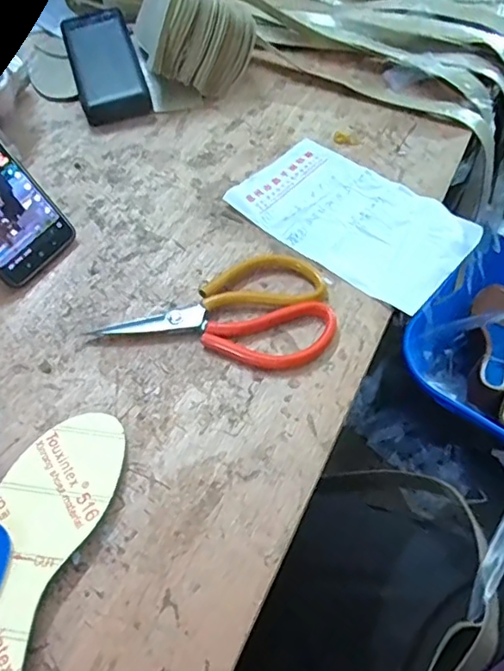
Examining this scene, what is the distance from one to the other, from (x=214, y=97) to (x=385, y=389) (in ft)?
2.418

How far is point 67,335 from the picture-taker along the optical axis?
450mm

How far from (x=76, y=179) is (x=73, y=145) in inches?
2.26

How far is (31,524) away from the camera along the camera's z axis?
1.152 ft

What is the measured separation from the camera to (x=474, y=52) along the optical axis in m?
0.624

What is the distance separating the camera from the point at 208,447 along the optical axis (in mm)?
391

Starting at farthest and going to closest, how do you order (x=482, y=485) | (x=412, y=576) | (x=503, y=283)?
(x=503, y=283), (x=482, y=485), (x=412, y=576)

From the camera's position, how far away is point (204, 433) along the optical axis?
39.7 cm

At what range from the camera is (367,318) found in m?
0.449

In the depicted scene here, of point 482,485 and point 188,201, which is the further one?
point 482,485

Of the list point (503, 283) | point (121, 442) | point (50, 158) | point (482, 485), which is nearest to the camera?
point (121, 442)

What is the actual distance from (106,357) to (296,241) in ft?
0.633

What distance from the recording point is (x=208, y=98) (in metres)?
0.624

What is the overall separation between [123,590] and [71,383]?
0.157 m

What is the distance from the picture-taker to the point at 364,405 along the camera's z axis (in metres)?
1.167

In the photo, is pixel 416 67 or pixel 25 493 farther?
pixel 416 67

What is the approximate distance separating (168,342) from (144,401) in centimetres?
5.4

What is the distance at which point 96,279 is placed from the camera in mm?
481

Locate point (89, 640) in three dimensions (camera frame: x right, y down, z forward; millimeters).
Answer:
(-95, 177, 326)

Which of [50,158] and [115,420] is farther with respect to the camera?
[50,158]

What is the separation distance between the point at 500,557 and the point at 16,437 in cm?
37.1

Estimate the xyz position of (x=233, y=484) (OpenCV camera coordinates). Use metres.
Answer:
(-0.013, 0.100, 0.375)

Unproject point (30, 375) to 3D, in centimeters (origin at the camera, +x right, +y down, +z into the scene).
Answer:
(-16.9, 3.1, 42.9)
